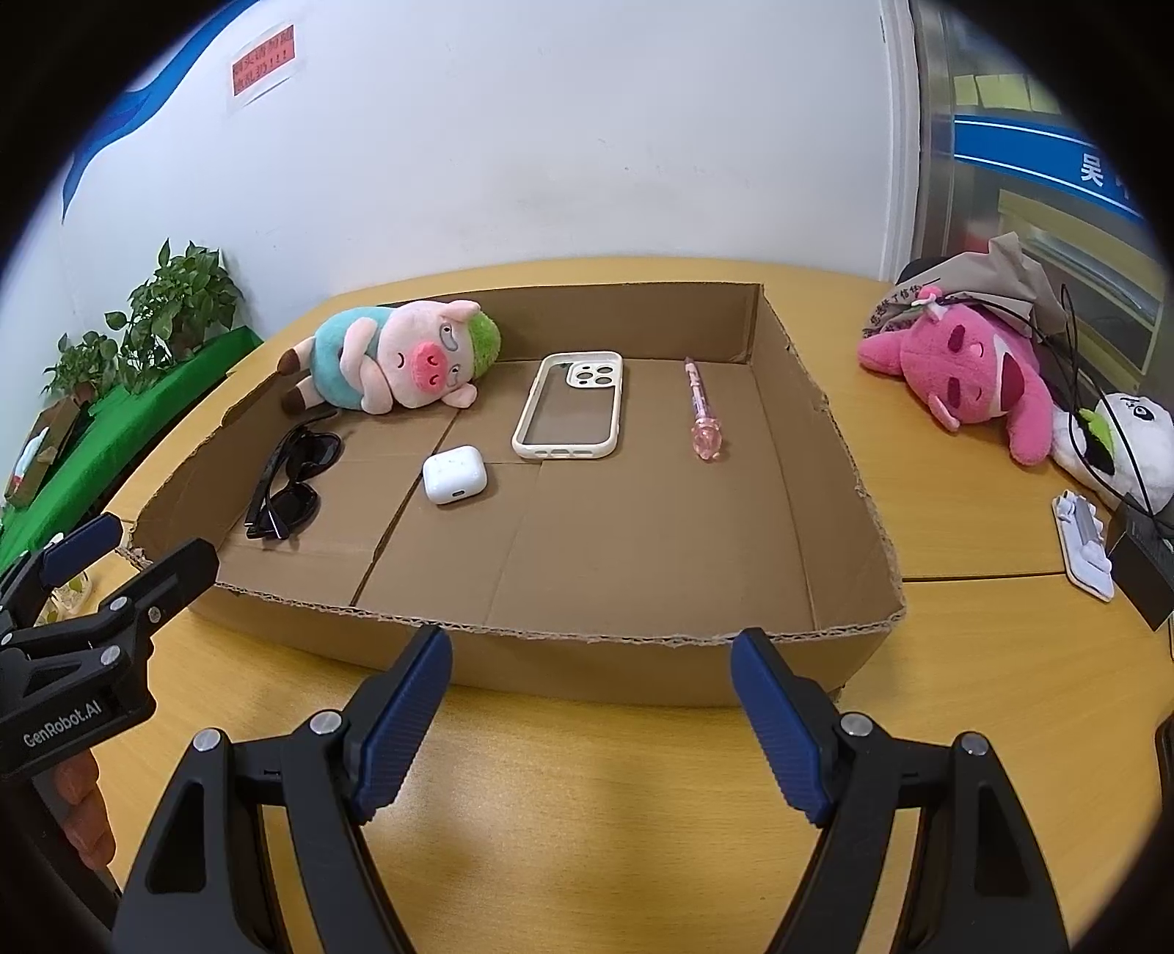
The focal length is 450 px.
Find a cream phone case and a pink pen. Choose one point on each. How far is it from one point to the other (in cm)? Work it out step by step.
Cream phone case: at (573, 415), depth ≈ 35.2 cm
Pink pen: at (701, 408), depth ≈ 33.0 cm
Offset across the image ≈ 9.8 cm
Depth offset = 35.2 − 33.0 = 2.2 cm
Distance = √(offset across the image² + depth offset²) = √(9.8² + 2.2²) = 10.0 cm
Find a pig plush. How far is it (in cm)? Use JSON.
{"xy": [389, 360], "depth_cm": 34.0}
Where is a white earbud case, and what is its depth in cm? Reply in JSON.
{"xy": [456, 475], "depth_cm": 28.6}
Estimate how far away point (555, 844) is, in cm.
14.7
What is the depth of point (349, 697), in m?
0.199
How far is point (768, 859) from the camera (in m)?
0.133
